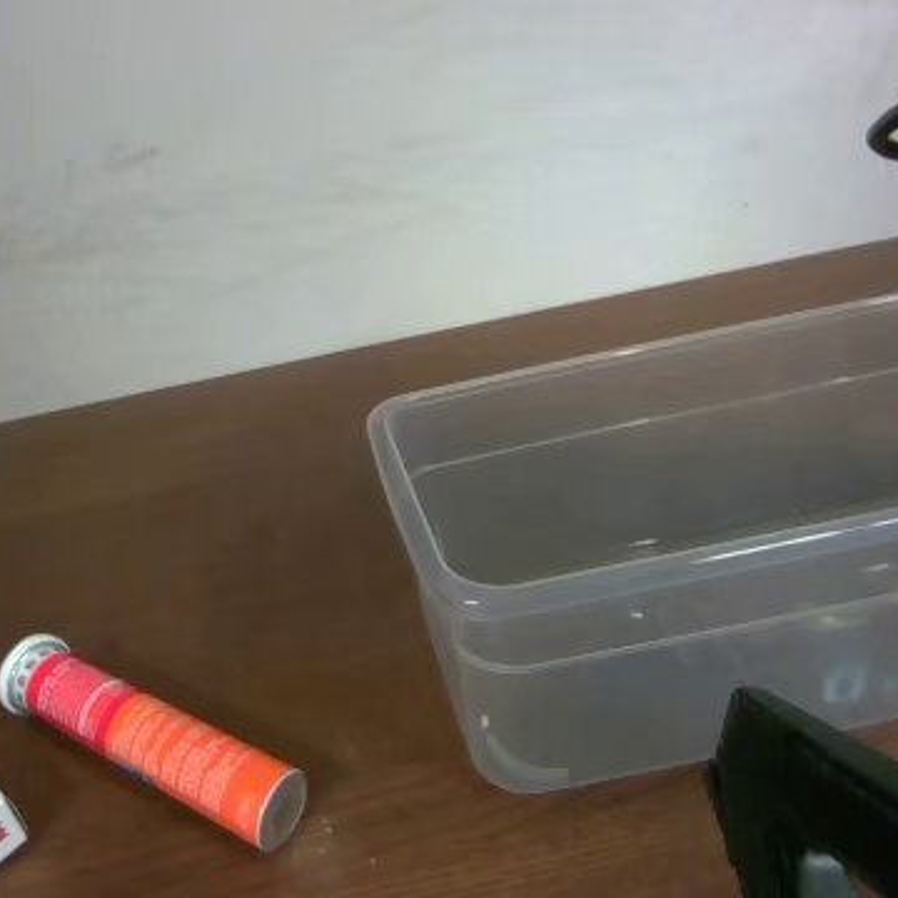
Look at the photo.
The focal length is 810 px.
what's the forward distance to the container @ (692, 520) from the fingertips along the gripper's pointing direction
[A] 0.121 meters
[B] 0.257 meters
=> B
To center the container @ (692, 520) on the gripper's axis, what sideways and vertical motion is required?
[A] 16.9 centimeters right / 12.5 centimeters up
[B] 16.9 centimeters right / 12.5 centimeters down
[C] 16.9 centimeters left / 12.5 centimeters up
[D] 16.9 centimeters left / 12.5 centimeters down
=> B
